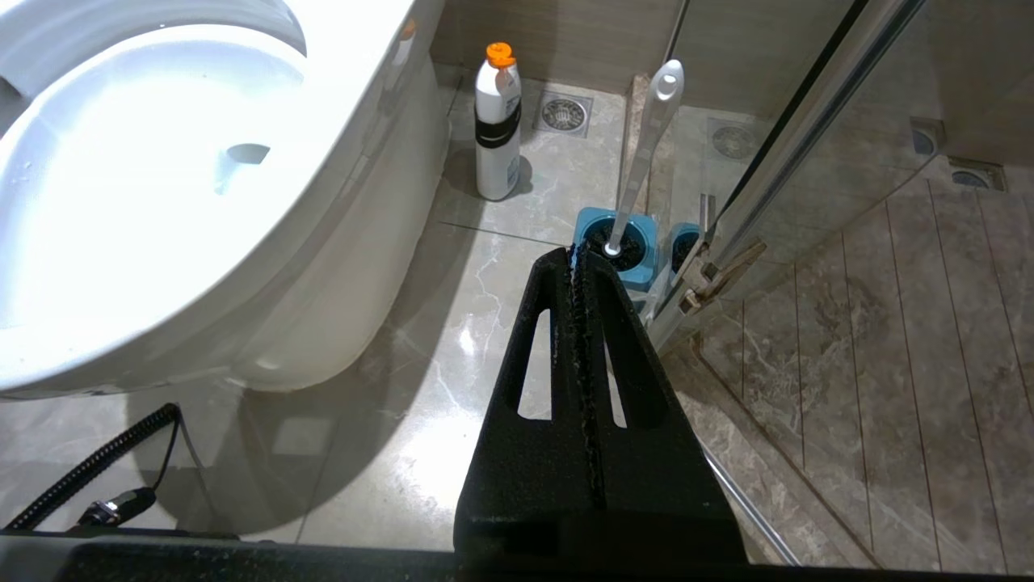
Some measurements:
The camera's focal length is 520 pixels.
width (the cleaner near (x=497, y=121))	6.2 centimeters
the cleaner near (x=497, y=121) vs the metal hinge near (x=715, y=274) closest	the metal hinge
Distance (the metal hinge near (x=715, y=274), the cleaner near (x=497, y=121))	38.4 centimeters
